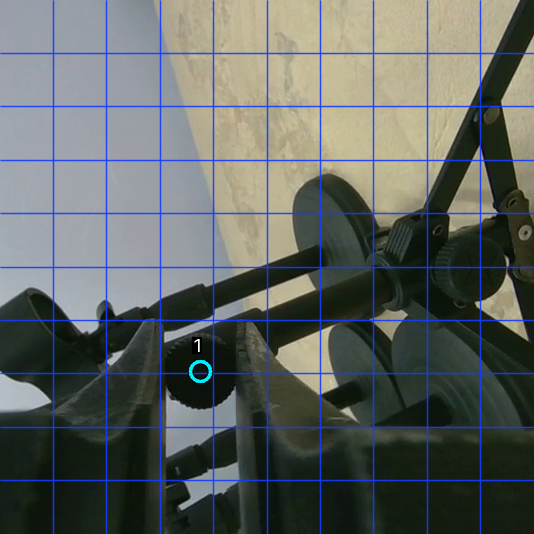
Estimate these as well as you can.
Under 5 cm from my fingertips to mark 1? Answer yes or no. Yes
